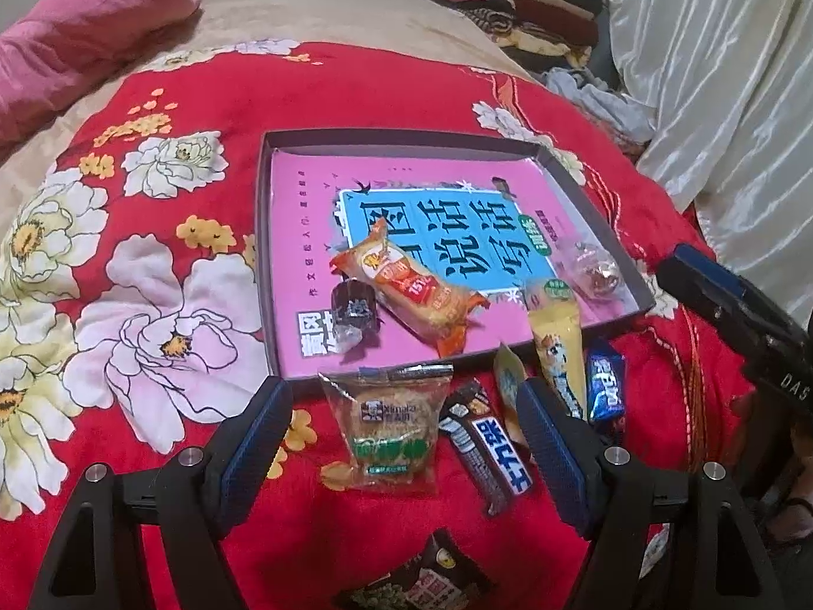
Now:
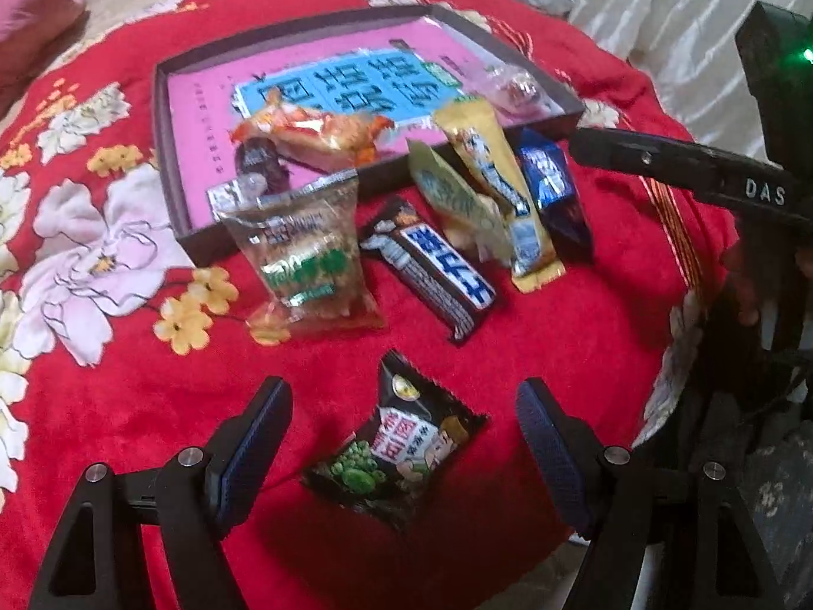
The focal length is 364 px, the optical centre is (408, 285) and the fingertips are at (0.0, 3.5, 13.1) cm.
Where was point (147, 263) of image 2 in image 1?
[224, 366]
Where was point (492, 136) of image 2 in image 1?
[572, 345]
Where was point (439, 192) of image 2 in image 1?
[514, 394]
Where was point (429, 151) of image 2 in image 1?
[516, 357]
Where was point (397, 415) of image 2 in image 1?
[433, 576]
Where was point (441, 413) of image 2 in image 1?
[467, 580]
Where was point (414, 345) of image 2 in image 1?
[455, 515]
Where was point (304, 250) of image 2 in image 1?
[392, 433]
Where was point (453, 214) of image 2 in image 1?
[518, 414]
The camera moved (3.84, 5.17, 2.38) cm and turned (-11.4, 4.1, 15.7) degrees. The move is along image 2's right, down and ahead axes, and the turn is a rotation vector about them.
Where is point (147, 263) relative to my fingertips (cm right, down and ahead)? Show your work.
Same point in image 1: (224, 366)
Lens distortion: too large to triangulate
Depth by eye: about 16.6 cm
Right of the camera: about -14.6 cm
Down from the camera: about -1.3 cm
From the fingertips = (right, down, depth) - fingertips = (-14.6, -1.3, 16.6) - (0.0, 3.5, 13.1) = (-14.6, -4.8, 3.5) cm
Is that point where the fingertips would close? no
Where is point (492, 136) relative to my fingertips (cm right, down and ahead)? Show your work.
Same point in image 1: (572, 345)
Lens distortion: too large to triangulate
Depth by eye: about 18.5 cm
Right of the camera: about 4.6 cm
Down from the camera: about -8.2 cm
From the fingertips = (right, down, depth) - fingertips = (4.6, -8.2, 18.5) - (0.0, 3.5, 13.1) = (4.6, -11.7, 5.4) cm
Is that point where the fingertips would close? no
